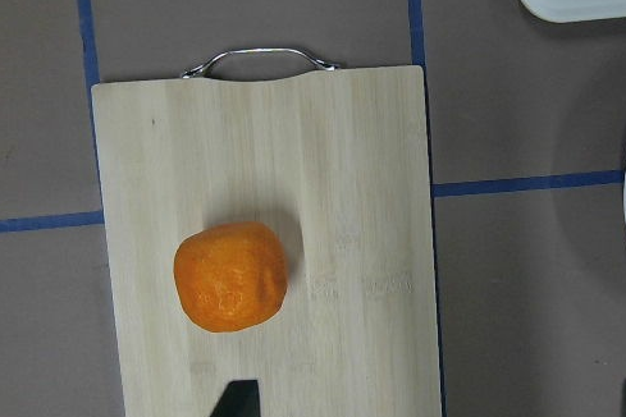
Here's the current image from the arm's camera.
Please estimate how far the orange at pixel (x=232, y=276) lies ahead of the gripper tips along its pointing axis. Something like 8.7 in.
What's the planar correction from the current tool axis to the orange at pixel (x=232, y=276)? You'd move 4.6 in left and 1.1 in down.
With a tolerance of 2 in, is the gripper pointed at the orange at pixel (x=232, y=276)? no
